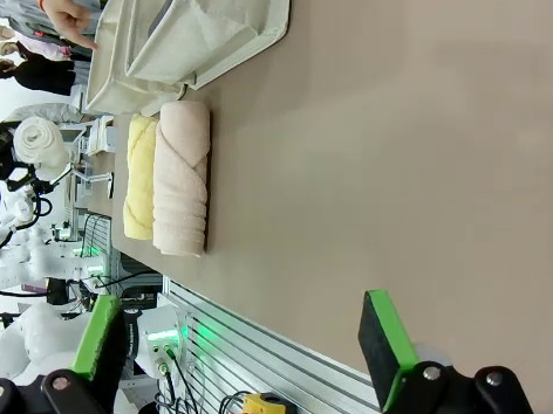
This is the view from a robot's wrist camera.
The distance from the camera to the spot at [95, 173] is 102 inches.
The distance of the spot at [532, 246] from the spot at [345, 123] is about 8 inches.
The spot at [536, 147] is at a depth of 8 inches.
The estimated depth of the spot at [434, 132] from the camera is 11 inches.
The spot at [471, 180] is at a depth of 10 inches.
